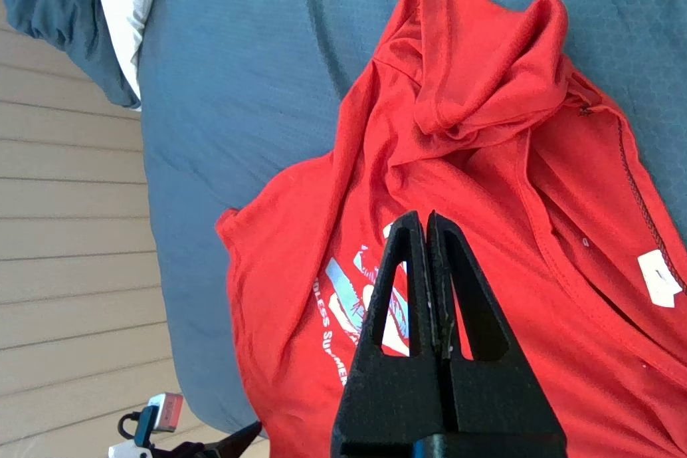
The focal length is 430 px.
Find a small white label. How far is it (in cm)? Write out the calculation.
Position in the image: (664, 286)
Edge pixels: (650, 252), (671, 307)
Size in the image = √((671 - 650)² + (307 - 252)²) = 59 px
Real size ≈ 3.2 cm
Distance = focal length × real size / size in the image = 430 × 3.2 / 59 = 23.3 cm
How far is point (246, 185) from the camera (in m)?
0.588
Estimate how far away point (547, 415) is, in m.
0.074
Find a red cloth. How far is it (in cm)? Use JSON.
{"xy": [483, 137], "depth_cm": 29.3}
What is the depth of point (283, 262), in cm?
49.6
